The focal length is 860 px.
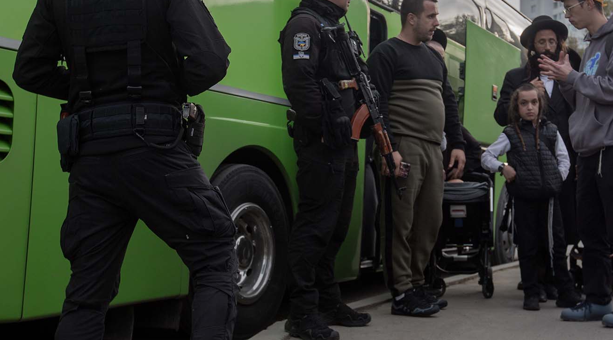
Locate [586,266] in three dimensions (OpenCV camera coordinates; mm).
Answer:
(1874, 651, 5649)

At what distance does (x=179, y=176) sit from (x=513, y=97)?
4.17m

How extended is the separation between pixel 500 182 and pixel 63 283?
641 centimetres

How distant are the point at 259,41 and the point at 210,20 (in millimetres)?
1937

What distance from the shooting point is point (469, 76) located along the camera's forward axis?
26.8 feet

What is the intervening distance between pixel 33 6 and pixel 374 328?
9.22 ft

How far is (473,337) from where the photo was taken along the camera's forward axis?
5019 millimetres

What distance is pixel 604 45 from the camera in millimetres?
5314

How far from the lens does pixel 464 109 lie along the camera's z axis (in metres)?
8.09

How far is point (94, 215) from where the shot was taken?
2.95m

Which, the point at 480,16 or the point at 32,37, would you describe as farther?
the point at 480,16

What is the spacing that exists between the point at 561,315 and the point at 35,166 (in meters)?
3.58

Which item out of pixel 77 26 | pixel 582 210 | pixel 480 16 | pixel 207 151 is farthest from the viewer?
pixel 480 16

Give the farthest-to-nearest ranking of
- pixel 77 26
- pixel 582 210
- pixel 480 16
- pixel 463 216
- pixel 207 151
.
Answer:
1. pixel 480 16
2. pixel 463 216
3. pixel 582 210
4. pixel 207 151
5. pixel 77 26

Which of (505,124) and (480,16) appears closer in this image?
(505,124)

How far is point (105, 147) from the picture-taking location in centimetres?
291

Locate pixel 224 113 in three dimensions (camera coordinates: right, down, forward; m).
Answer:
(-0.44, -0.31, 4.67)

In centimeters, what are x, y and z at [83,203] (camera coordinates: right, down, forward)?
(-76, 11, 297)

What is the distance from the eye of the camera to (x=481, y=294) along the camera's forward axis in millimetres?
7190

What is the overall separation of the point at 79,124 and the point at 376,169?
3676mm

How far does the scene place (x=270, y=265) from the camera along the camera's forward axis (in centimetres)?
511

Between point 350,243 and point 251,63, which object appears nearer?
point 251,63

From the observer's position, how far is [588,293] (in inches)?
223
